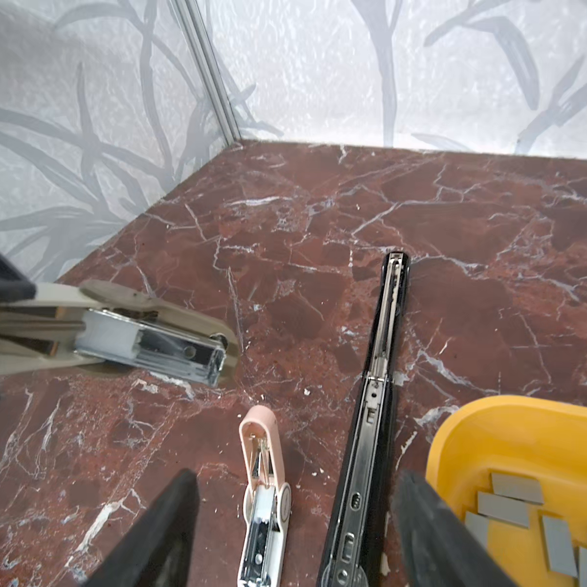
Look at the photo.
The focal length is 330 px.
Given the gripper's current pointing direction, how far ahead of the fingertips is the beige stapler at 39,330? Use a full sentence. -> The approach-axis offset between the TCP and the beige stapler at 39,330 is 2.3 cm.
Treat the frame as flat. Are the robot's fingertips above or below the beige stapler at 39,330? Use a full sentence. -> In the frame, the robot's fingertips are below the beige stapler at 39,330.
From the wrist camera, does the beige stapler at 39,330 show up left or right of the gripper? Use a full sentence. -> Measured against the claw, the beige stapler at 39,330 lies left.
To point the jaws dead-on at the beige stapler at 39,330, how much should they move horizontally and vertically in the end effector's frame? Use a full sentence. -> The alignment correction needed for the beige stapler at 39,330 in gripper coordinates is 7.4 cm to the left and 3.5 cm up.
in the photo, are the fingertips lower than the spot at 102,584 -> No.
